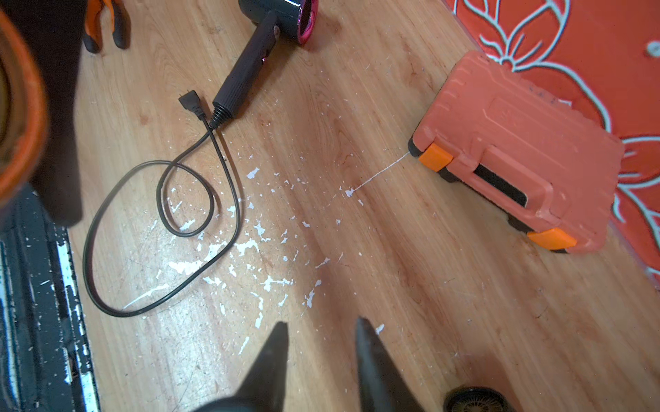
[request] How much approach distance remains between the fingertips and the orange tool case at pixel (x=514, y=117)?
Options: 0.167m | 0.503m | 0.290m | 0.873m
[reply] 0.290m
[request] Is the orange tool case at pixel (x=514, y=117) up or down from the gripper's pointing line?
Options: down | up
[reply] up
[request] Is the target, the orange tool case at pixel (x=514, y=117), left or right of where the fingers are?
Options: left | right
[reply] right
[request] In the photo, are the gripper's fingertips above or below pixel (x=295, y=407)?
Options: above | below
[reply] above
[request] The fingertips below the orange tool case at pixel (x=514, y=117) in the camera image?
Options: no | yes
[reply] yes
